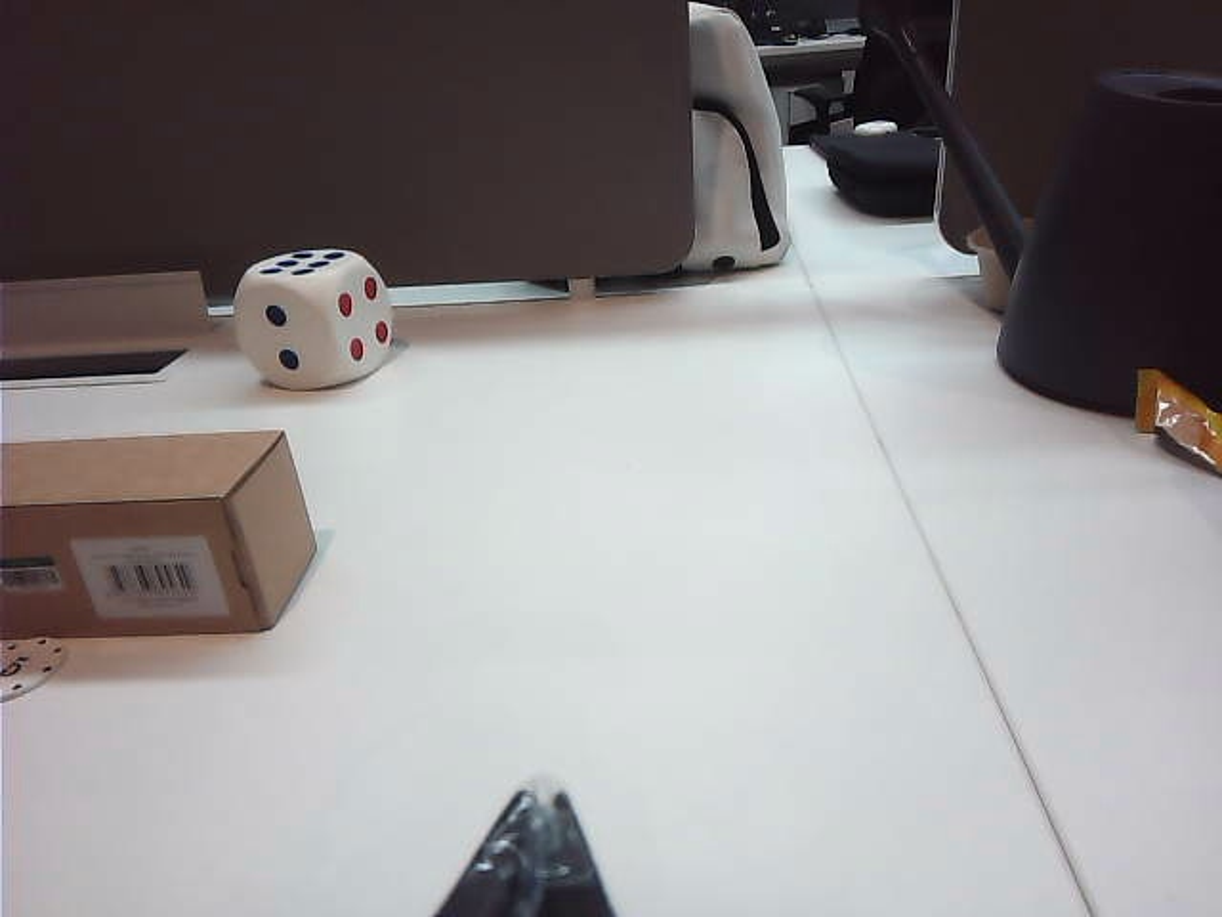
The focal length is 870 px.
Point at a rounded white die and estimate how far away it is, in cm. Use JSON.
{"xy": [312, 306], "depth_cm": 59.4}
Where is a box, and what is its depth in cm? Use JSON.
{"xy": [138, 533], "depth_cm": 36.2}
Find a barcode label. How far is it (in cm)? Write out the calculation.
Location: (138, 577)
Edge pixels: (83, 576), (218, 576)
Size in the image = 218 - 83 = 135 px
Physical size ≈ 5.9 cm
Depth = focal length × physical size / size in the image = 870 × 5.9 / 135 = 38.0 cm
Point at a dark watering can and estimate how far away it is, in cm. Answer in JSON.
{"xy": [1114, 272], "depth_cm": 48.8}
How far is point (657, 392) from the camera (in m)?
0.581
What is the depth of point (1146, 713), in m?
0.307
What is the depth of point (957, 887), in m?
0.253
